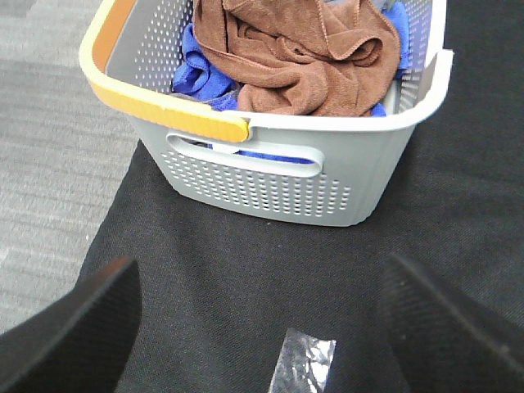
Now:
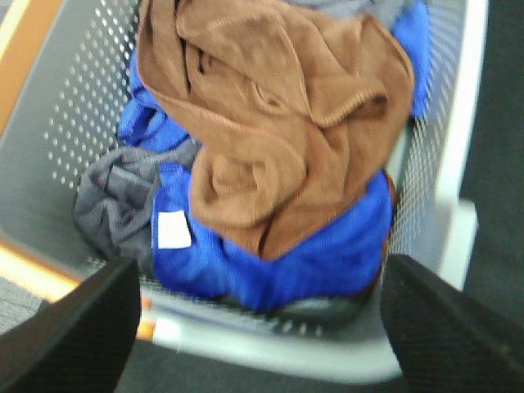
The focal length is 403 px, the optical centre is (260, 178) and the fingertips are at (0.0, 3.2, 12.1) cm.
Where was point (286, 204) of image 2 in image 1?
[314, 111]
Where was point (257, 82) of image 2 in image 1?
[286, 35]
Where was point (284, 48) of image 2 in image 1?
[309, 4]
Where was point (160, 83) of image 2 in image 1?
[207, 46]
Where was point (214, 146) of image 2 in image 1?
[253, 82]
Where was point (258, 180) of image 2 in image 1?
[291, 98]
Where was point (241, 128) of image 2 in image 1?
[275, 69]
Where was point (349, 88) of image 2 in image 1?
[355, 36]
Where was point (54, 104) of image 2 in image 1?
[137, 48]
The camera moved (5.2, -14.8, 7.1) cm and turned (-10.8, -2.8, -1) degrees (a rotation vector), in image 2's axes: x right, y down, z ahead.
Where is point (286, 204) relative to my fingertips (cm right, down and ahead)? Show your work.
Match in image 1: (314, 111)
Lens distortion: small
Corrected for the turn = (314, 111) rotated by (10.8, 2.8, 1) degrees = (339, 30)
Disparity in y = 30 - 204 = -174 px
Pixels from centre = 30 - 178 = -148 px
Depth = (focal length * move down - pixels from centre * move ahead) / disparity = (403 * (-14.8) - (-148) * 7.1) / (-174) = (-5964.4 - (-1050.8)) / (-174) = -4913.6 / (-174) = 28.2 cm
Right of the camera = (x - centre x) * depth / focal length = (286 - 260) * 28.2 / 403 = 1.8 cm
Down from the camera = (y - centre y) * depth / focal length = (204 - 178) * 28.2 / 403 = 1.8 cm
From the fingertips = (right, down, depth) - fingertips = (1.8, 1.8, 28.2) - (0.0, 3.2, 12.1) = (1.8, -1.4, 16.1) cm
Between the fingers? no
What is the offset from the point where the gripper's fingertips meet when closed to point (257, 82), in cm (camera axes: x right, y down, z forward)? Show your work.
Match in image 1: (286, 35)
Lens distortion: small
Corrected for the turn = (286, 35) rotated by (10.8, 2.8, 1) degrees = (313, -58)
Disparity in y = -58 - 82 = -140 px
Pixels from centre = -58 - 178 = -236 px
Depth = (focal length * move down - pixels from centre * move ahead) / disparity = (403 * (-14.8) - (-236) * 7.1) / (-140) = (-5964.4 - (-1675.6)) / (-140) = -4288.8 / (-140) = 30.6 cm
Right of the camera = (x - centre x) * depth / focal length = (257 - 260) * 30.6 / 403 = -0.2 cm
Down from the camera = (y - centre y) * depth / focal length = (82 - 178) * 30.6 / 403 = -7.3 cm
From the fingertips = (right, down, depth) - fingertips = (-0.2, -7.3, 30.6) - (0.0, 3.2, 12.1) = (-0.2, -10.5, 18.5) cm
Between the fingers? no
